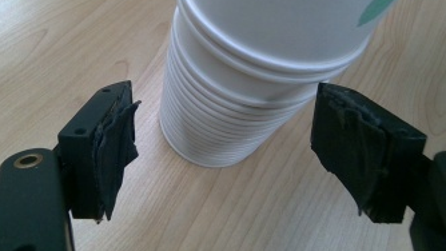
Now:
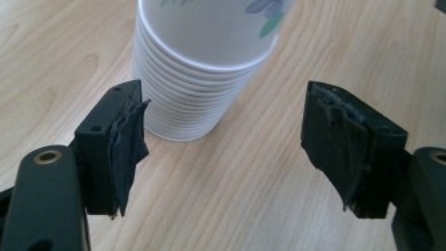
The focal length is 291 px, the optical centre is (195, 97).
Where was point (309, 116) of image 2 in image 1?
on the gripper
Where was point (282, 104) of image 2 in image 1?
hidden
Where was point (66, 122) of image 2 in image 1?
hidden
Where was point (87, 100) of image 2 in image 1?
hidden
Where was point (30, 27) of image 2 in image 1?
[58, 32]
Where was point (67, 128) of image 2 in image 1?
hidden
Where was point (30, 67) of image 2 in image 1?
[58, 74]
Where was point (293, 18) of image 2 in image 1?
hidden
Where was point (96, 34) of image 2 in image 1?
[127, 38]
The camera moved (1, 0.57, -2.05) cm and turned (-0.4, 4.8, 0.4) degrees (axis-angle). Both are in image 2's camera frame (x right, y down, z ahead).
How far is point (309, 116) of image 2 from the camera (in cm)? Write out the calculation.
In image 1: it moves with the camera, so can't triangulate
Depth ≈ 10.1 cm
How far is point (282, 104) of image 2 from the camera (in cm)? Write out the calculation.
In image 1: hidden, so can't triangulate
Depth ≈ 24.7 cm
